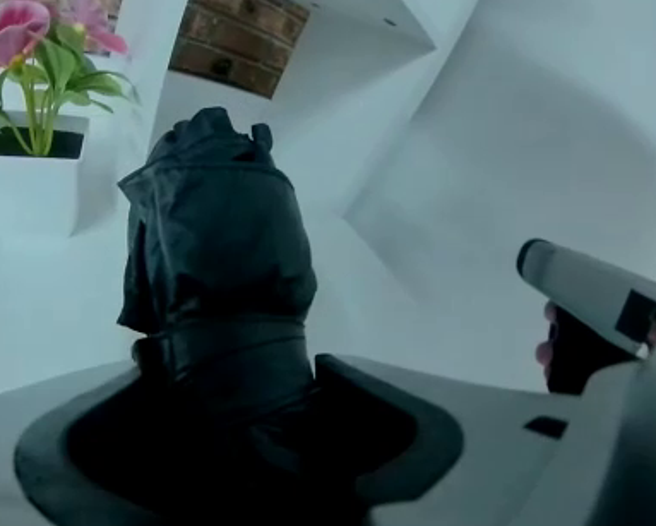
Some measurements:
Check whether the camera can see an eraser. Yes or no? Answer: No.
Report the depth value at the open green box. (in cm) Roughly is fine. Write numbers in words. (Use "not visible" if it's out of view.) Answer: not visible
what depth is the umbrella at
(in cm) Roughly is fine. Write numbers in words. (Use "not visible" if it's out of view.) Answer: Eight centimetres.
